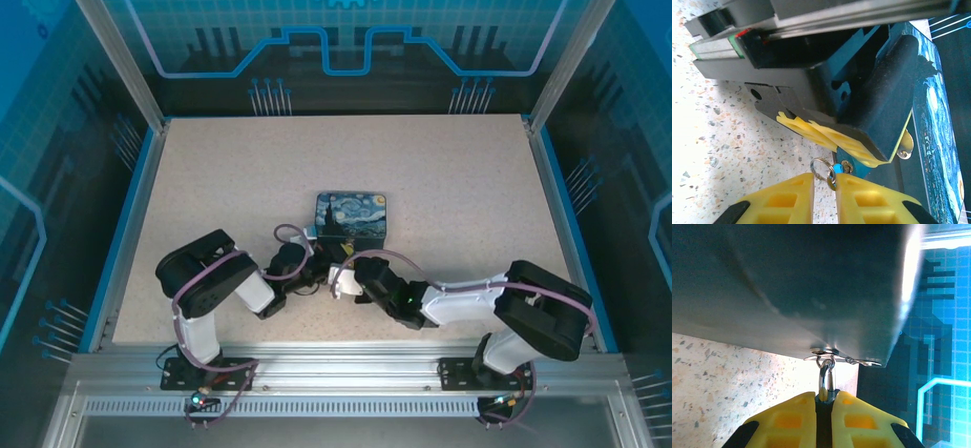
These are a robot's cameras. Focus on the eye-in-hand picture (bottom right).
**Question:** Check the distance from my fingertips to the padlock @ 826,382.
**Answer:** 1.2 centimetres

